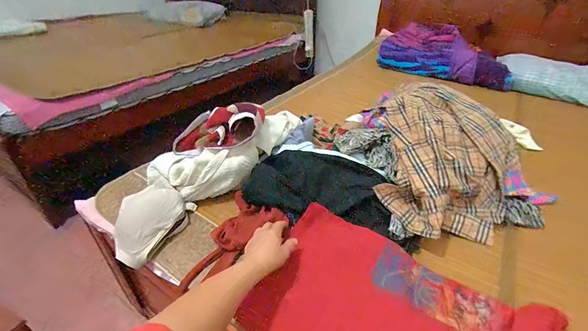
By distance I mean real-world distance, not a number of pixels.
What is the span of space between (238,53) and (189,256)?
1744mm

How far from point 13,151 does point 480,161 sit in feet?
3.076

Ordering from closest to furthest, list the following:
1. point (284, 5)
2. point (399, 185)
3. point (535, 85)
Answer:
point (399, 185)
point (535, 85)
point (284, 5)

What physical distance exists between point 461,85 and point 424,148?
1.175 meters

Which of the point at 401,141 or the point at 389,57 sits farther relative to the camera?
the point at 389,57

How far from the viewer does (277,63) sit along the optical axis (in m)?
2.308

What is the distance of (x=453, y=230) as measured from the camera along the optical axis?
25.39 inches

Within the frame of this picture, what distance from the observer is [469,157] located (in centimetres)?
66.1

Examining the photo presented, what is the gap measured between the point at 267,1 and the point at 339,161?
1.856 metres

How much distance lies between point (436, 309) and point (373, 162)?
368 mm

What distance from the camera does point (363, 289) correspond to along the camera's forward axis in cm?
55.2

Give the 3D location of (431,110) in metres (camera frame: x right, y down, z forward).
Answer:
(0.346, -0.138, 0.724)

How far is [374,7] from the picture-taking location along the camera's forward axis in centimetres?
250.9

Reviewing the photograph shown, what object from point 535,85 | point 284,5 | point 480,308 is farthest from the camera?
point 284,5

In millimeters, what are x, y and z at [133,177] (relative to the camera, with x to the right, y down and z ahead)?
(-450, 33, 805)

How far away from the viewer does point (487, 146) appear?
68.2cm

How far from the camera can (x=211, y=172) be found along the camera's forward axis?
0.676 m

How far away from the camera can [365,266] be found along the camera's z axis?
0.568 metres

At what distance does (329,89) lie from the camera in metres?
1.370

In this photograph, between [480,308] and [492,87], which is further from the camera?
[492,87]

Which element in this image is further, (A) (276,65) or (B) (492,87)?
(A) (276,65)

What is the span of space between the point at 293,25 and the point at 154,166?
1.872 meters

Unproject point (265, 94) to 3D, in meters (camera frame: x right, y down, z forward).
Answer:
(-0.220, -0.545, 2.193)
